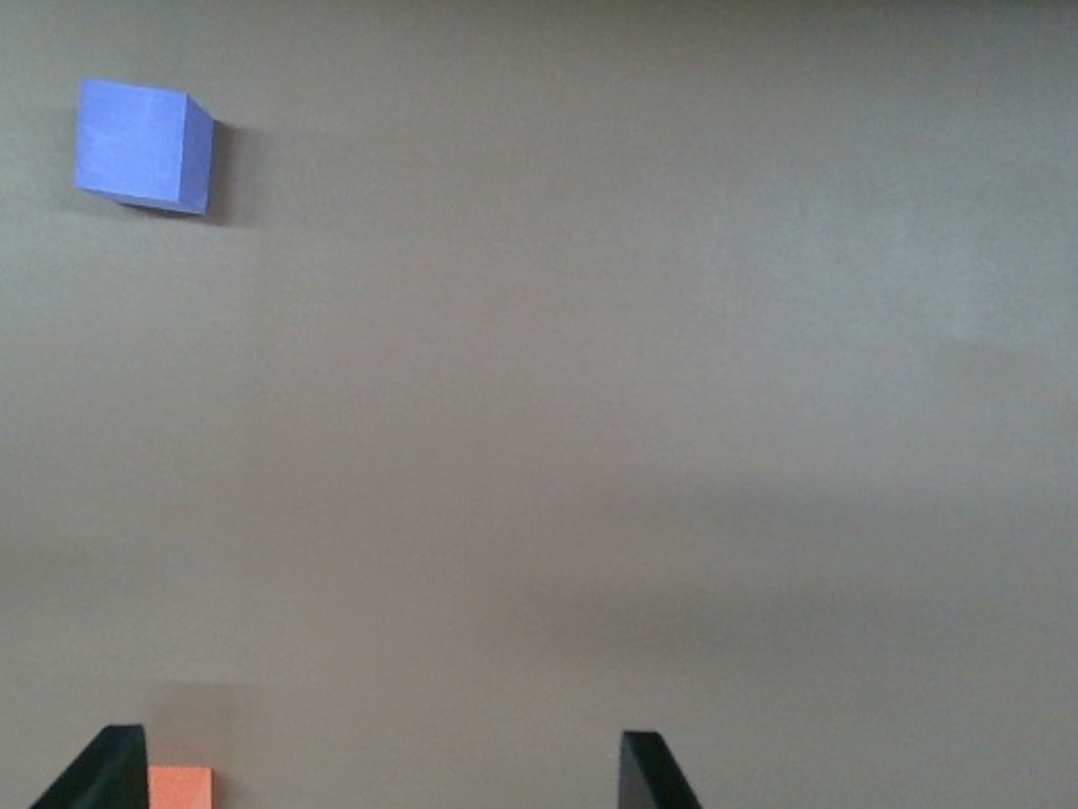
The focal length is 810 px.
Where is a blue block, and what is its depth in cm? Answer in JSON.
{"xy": [142, 140], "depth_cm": 45.2}
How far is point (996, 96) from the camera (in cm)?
52.3
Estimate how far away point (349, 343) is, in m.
0.535
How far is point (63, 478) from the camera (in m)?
0.543
